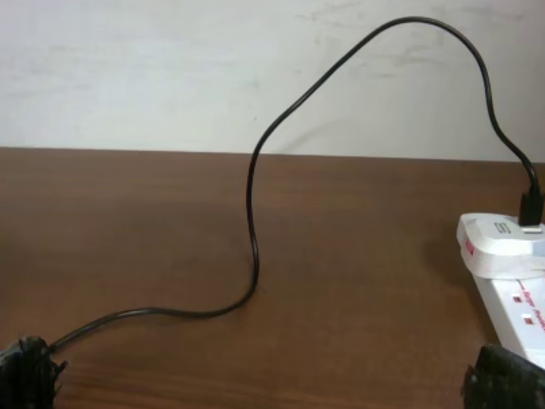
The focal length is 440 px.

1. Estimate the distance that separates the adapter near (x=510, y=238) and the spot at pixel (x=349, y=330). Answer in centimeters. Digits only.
14.2
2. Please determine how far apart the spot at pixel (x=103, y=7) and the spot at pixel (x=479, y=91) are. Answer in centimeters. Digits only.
48.8
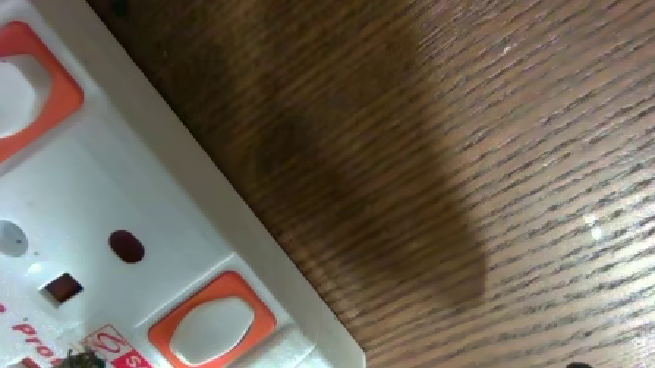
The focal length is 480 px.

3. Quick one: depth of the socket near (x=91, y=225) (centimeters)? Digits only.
8.5
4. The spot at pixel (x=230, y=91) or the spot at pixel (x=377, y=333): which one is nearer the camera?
spot at pixel (x=230, y=91)
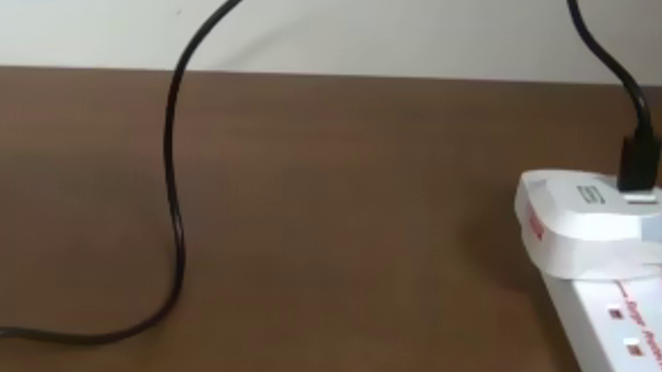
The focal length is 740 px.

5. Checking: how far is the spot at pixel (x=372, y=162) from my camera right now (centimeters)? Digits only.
50.6
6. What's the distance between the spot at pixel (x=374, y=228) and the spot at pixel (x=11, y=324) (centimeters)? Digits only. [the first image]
33.9
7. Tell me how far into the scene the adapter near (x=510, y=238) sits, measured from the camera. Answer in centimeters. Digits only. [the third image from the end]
33.9
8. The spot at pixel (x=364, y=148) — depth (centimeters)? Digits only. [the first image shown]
61.2
